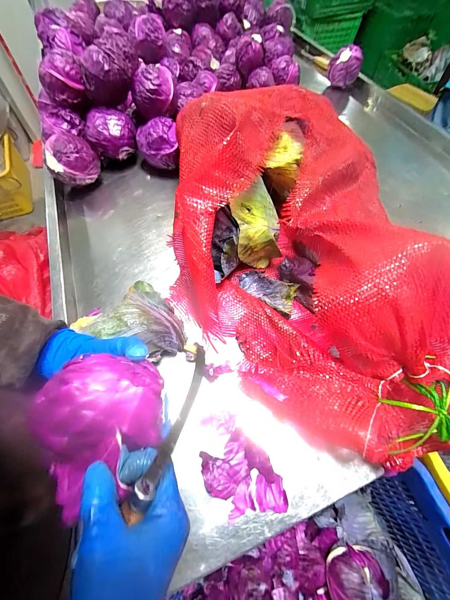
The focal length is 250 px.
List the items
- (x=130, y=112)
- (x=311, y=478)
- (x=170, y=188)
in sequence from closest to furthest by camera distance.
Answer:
1. (x=311, y=478)
2. (x=170, y=188)
3. (x=130, y=112)

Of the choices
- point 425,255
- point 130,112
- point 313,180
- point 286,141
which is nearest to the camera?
point 425,255

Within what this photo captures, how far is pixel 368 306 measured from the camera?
31.7cm

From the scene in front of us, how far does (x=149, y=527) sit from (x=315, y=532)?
64.6cm

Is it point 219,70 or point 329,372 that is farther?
point 219,70

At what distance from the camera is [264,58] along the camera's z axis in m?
0.904

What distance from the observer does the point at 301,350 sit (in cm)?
39.5

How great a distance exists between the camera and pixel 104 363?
0.760 feet

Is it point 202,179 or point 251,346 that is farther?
point 251,346

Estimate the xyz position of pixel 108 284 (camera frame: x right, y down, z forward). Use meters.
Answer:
(-0.231, -0.030, 0.503)

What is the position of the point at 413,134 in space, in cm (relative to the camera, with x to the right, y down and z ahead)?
(70.3, -61.7, 94.3)

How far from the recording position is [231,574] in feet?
1.708

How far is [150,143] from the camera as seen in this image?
618 mm

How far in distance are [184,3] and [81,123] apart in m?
1.197

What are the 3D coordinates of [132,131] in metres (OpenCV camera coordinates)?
(-0.243, -0.442, 0.662)

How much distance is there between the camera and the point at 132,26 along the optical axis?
37.99 inches

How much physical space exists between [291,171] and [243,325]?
12.91 inches

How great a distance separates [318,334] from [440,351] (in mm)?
166

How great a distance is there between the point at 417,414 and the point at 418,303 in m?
0.198

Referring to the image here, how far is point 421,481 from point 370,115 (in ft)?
4.454

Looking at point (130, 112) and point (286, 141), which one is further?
point (130, 112)

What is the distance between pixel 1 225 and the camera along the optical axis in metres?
1.850

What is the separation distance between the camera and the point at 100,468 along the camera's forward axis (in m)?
0.189
